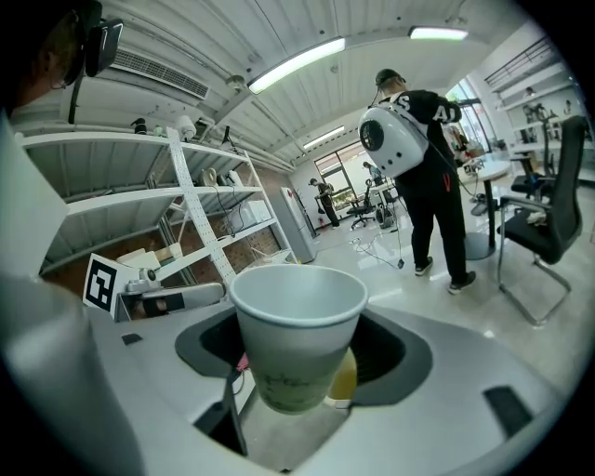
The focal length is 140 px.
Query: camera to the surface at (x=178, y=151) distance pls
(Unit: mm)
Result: 728 mm
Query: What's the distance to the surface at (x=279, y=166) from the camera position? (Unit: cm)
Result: 386.8 cm
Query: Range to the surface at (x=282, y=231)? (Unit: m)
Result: 1.724 m
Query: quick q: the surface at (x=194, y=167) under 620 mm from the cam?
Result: no
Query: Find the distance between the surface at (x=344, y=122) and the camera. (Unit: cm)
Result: 318.2 cm
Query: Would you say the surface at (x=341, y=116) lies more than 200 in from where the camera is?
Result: no
